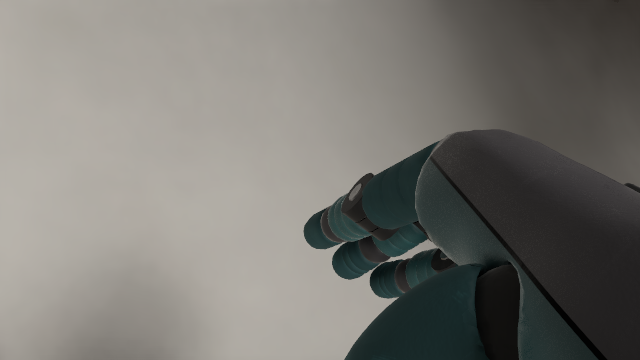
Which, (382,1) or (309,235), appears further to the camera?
(382,1)

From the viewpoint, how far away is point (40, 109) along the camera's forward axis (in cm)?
38.8

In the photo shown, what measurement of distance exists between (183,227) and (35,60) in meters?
0.17

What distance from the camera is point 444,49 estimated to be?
762mm

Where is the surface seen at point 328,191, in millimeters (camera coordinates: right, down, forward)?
(8, 11, 515)

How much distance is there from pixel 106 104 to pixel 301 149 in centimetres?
18.0

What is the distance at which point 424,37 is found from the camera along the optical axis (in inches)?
29.30

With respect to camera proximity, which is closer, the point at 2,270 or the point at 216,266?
the point at 2,270

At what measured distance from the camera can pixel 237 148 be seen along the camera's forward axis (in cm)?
47.5

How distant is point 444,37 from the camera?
77.7cm

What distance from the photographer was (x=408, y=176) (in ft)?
0.47

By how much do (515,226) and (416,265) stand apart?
0.11 metres

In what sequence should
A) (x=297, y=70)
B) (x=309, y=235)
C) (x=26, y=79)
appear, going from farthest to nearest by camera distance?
1. (x=297, y=70)
2. (x=26, y=79)
3. (x=309, y=235)

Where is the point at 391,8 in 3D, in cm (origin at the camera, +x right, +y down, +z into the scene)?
(9.6, -23.0, 72.7)

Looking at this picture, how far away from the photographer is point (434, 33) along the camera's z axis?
765 millimetres

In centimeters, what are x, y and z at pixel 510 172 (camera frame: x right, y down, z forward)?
(3.4, -0.1, 9.7)

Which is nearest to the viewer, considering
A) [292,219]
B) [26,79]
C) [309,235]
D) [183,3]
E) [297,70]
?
[309,235]

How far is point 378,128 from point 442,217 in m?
0.50

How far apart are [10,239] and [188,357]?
0.14m

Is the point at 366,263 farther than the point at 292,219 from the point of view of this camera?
No

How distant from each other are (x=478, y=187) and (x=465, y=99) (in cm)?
66.6

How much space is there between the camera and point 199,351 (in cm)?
37.8

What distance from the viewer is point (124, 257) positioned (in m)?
0.38
